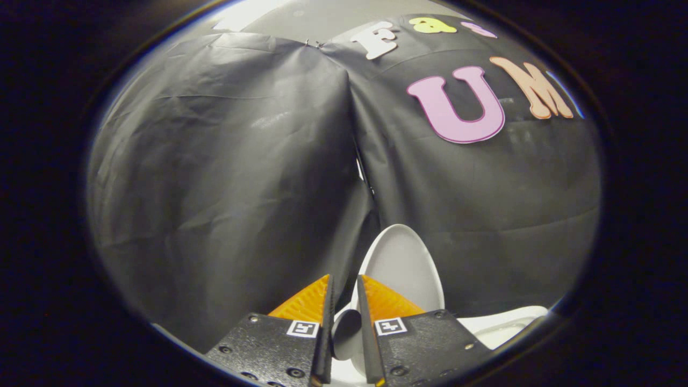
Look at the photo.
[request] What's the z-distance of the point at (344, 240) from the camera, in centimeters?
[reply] about 41.7 cm
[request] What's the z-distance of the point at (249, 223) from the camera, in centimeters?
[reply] about 30.8 cm
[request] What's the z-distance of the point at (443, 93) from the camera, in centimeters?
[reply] about 44.3 cm
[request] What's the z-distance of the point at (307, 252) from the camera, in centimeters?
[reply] about 35.7 cm
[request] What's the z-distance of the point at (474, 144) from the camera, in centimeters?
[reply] about 42.2 cm
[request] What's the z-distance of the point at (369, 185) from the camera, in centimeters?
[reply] about 55.9 cm
